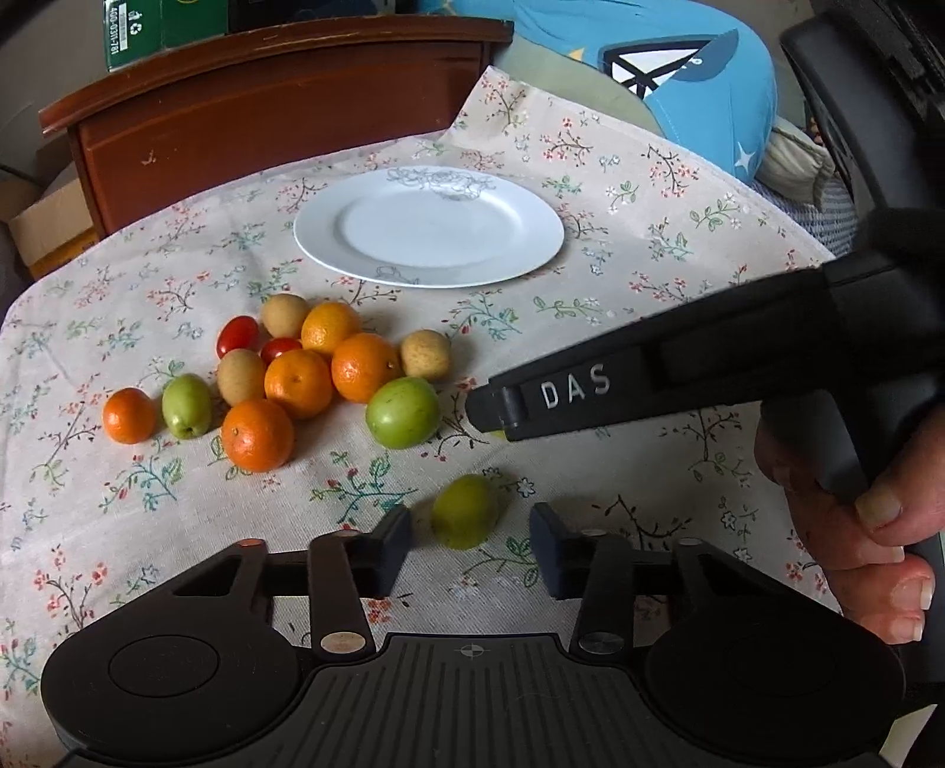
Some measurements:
> One statement says the blue cushion at x=678, y=77 is right of the image centre; another says it is left. Which should be accepted, the first or the second?
the first
> The brown wooden cabinet at x=278, y=118 never gets reached by a sideways scan starting at the image centre if the scan goes which way, left or right?
right
> Want the blue cushion at x=678, y=77 farther from the image centre? Push it from which side, right or left?
left
